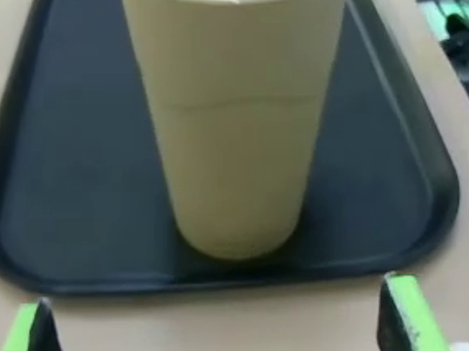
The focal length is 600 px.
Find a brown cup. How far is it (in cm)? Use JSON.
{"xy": [235, 71], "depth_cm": 19.5}
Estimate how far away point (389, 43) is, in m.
0.389
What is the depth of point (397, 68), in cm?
37.5
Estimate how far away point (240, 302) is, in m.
0.274
